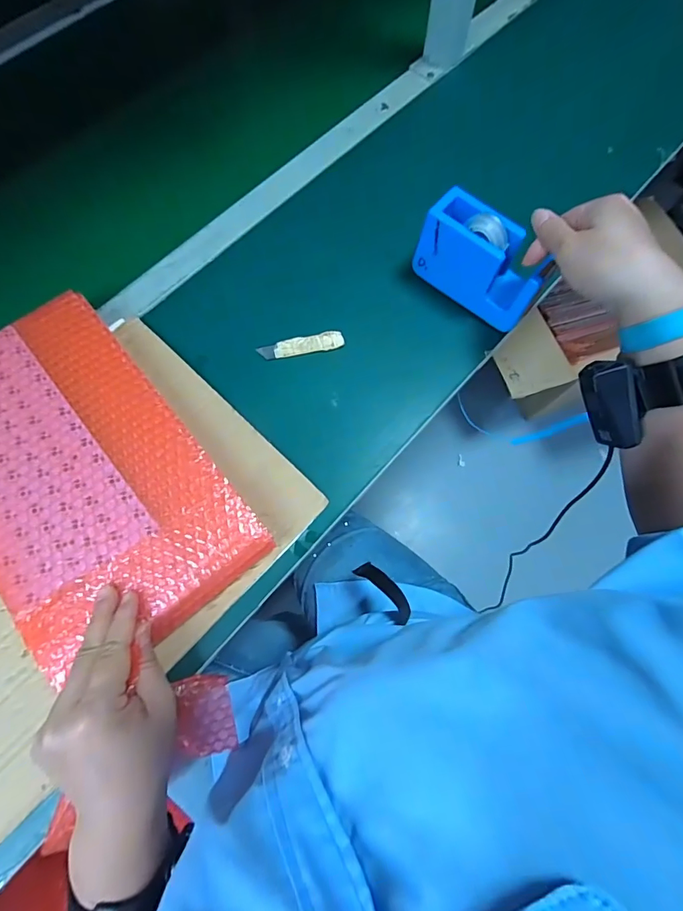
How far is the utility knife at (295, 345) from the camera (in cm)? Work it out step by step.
Edge pixels: (259, 354), (344, 337)
Actual size across the view ≈ 9.0 cm
Size in pixels = √((344 - 259)² + (354 - 337)²) = 87 px
Focal length ≈ 430 px
Depth = focal length · actual size / size in pixels = 430 · 9.0 / 87 = 44.5 cm
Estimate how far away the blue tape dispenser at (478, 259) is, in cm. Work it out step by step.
Edge pixels: (424, 220), (536, 297)
Actual size across the view ≈ 13.6 cm
Size in pixels = √((536 - 424)² + (297 - 220)²) = 136 px
Depth = focal length · actual size / size in pixels = 430 · 13.6 / 136 = 43.0 cm
